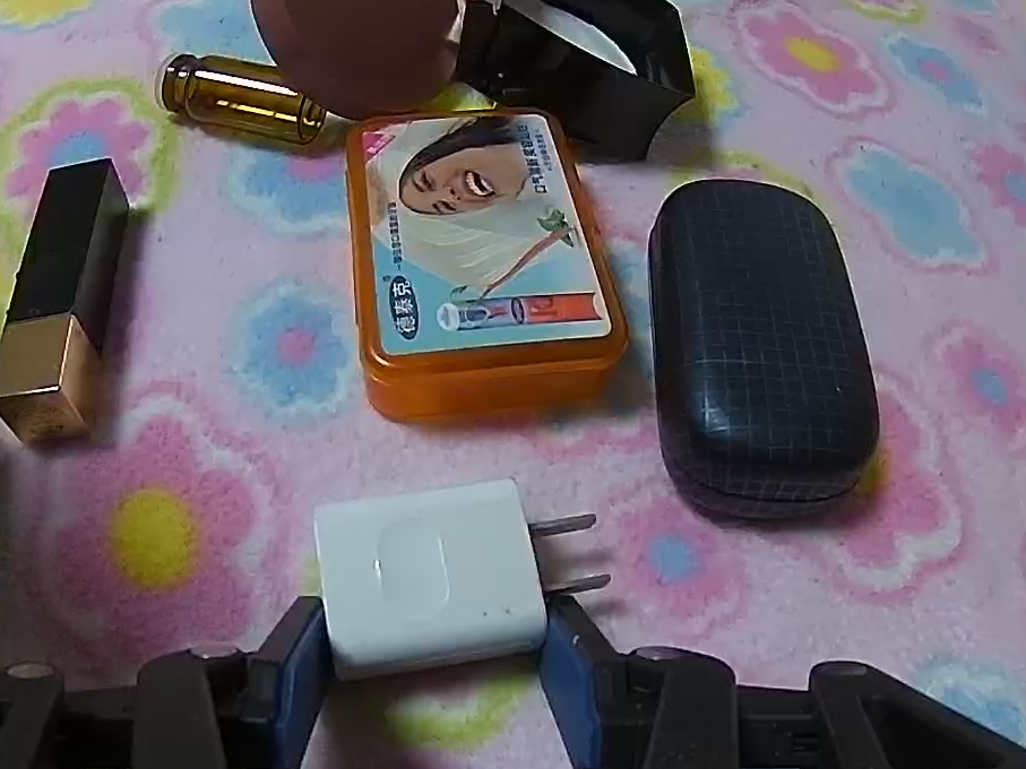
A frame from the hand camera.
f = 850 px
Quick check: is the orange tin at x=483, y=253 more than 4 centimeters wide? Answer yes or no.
Yes
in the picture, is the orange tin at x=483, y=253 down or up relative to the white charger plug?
Up
